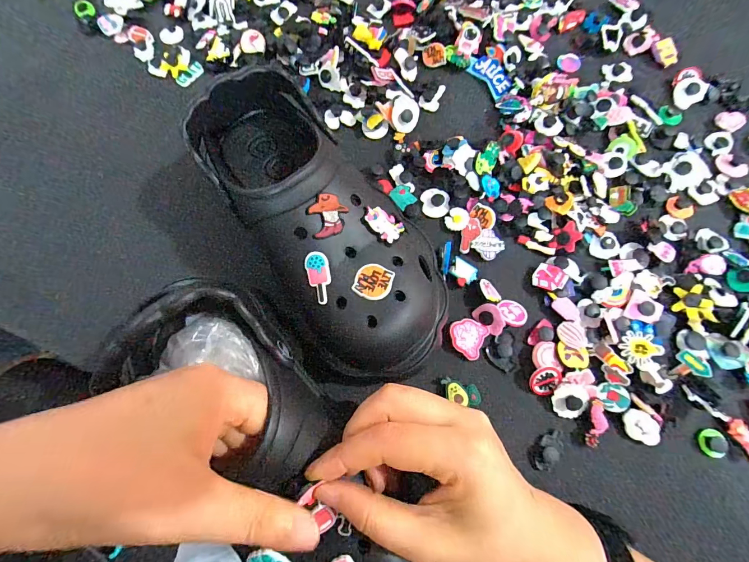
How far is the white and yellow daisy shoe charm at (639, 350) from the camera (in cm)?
27.0
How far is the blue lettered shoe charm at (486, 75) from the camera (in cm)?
35.7
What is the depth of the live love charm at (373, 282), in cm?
22.5
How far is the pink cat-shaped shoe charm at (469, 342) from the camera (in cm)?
28.3
